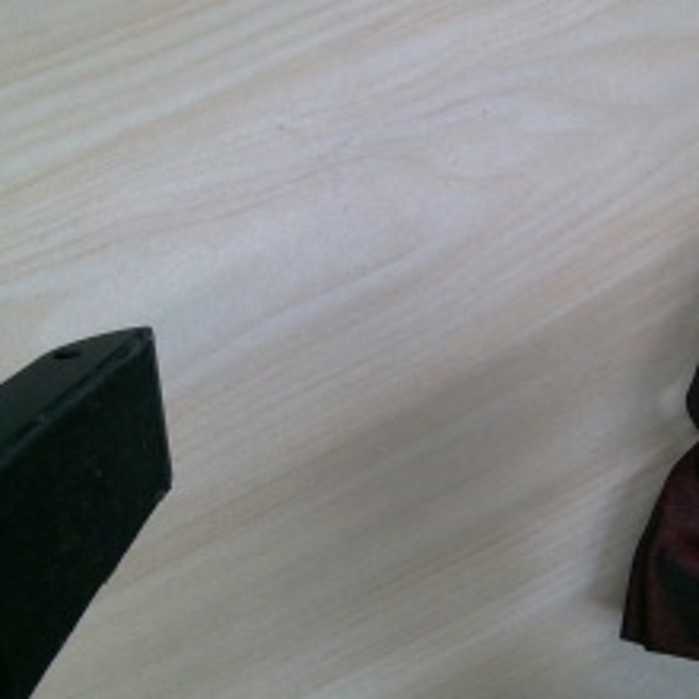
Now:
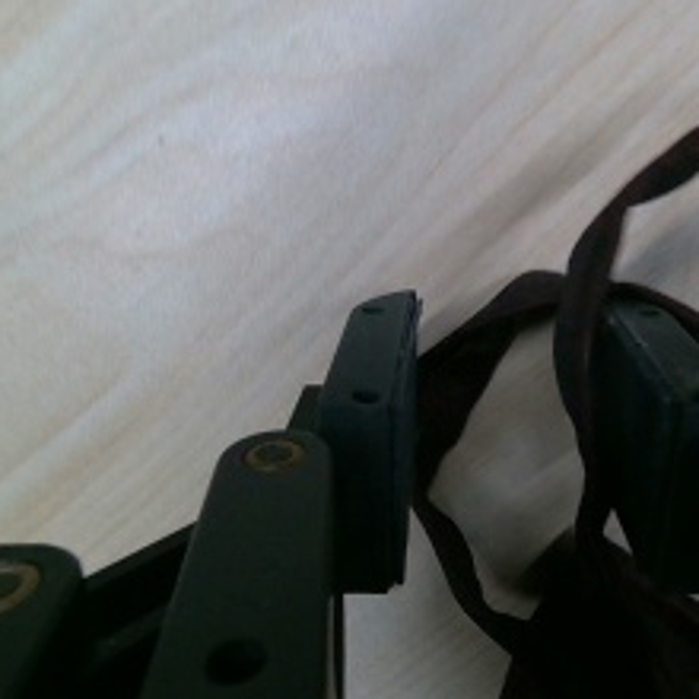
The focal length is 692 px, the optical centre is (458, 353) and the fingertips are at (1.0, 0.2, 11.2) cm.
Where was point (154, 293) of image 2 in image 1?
[454, 201]
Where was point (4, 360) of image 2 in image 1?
[335, 221]
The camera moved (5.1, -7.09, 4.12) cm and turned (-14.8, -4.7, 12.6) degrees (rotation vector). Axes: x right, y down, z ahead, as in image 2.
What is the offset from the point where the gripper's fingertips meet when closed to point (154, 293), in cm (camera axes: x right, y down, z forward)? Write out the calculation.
Same point in image 1: (454, 201)
Lens distortion: small
Without the rotation = (454, 201) rotated by (14.8, 4.7, -12.6) degrees = (456, -3)
Shift in x = 456 - 154 = 302 px
Pixels from centre = 456 - 458 = -2 px
Depth = (focal length * move right - pixels from centre * move ahead) / shift = (692 * 5.1 - (-2) * 4.12) / 302 = (3529.2 - (-8.24)) / 302 = 3537.44 / 302 = 11.7 cm
Right of the camera = (x - centre x) * depth / focal length = (154 - 458) * 11.7 / 692 = -5.1 cm
Down from the camera = (y - centre y) * depth / focal length = (293 - 353) * 11.7 / 692 = -1.0 cm
From the fingertips = (right, down, depth) - fingertips = (-5.1, -1.0, 11.7) - (1.0, 0.2, 11.2) = (-6.1, -1.2, 0.5) cm
If I closed now, would that point be between the fingertips? no
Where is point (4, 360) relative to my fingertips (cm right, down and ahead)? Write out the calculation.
Same point in image 1: (335, 221)
Lens distortion: small
Without the rotation = (335, 221) rotated by (14.8, 4.7, -12.6) degrees = (337, 53)
Shift in x = 337 - 4 = 333 px
Pixels from centre = 337 - 458 = -121 px
Depth = (focal length * move right - pixels from centre * move ahead) / shift = (692 * 5.1 - (-121) * 4.12) / 333 = (3529.2 - (-498.52)) / 333 = 4027.72 / 333 = 12.1 cm
Right of the camera = (x - centre x) * depth / focal length = (4 - 458) * 12.1 / 692 = -7.9 cm
Down from the camera = (y - centre y) * depth / focal length = (360 - 353) * 12.1 / 692 = 0.1 cm
From the fingertips = (right, down, depth) - fingertips = (-7.9, 0.1, 12.1) - (1.0, 0.2, 11.2) = (-8.9, -0.1, 0.9) cm
If I closed now, would that point be between the fingertips? no
